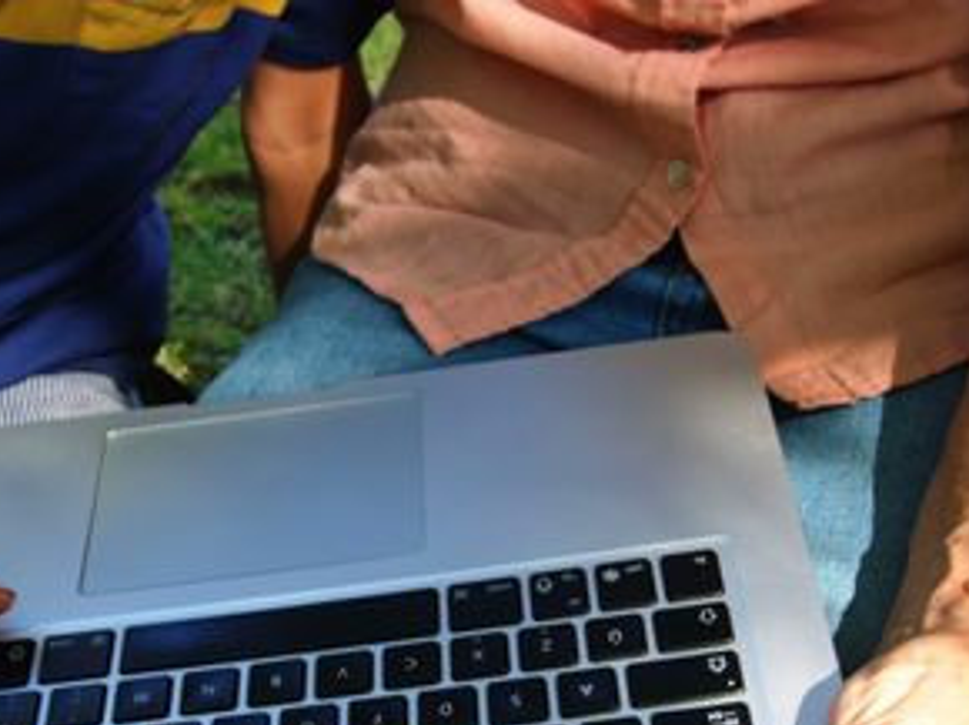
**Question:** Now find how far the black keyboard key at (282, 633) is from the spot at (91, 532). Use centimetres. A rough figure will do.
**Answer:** 8 cm

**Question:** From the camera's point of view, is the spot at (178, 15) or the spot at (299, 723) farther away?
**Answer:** The spot at (178, 15)

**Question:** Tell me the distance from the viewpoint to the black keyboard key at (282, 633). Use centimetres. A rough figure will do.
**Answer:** 66 cm

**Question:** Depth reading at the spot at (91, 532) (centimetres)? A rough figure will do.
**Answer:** 70 cm

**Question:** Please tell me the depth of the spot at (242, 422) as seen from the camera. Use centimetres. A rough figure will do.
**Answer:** 75 cm

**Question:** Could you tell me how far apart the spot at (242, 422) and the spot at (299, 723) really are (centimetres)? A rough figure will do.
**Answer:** 14 cm

